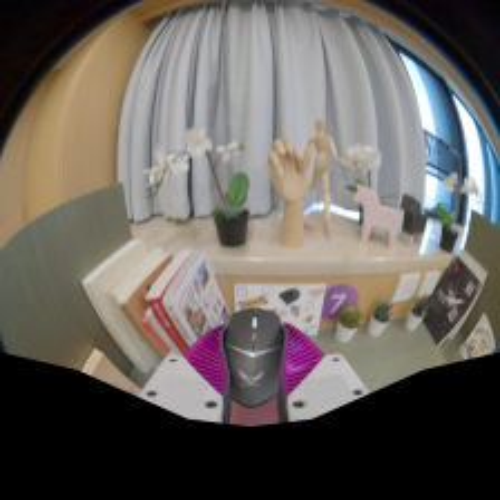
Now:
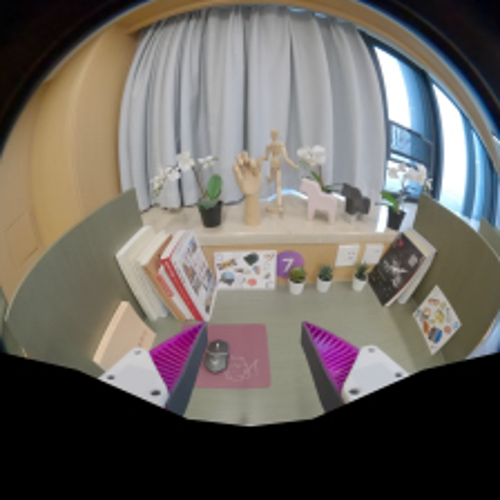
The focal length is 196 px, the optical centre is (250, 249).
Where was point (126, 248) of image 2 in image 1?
[99, 272]
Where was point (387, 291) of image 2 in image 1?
[442, 327]
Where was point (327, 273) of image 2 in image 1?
[384, 312]
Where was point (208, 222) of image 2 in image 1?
[228, 238]
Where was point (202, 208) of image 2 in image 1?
[220, 218]
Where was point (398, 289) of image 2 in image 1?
[454, 323]
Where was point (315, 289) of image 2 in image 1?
[367, 332]
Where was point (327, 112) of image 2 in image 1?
[369, 111]
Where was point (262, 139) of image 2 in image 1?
[296, 137]
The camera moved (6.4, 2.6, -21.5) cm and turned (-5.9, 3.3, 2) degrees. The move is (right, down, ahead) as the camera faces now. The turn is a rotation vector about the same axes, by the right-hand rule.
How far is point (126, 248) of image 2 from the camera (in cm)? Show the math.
Match in image 1: (99, 272)
Lens distortion: too large to triangulate
Estimated depth ≈ 47.3 cm
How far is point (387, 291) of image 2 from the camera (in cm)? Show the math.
Match in image 1: (442, 327)
Lens distortion: too large to triangulate
Estimated depth ≈ 58.2 cm
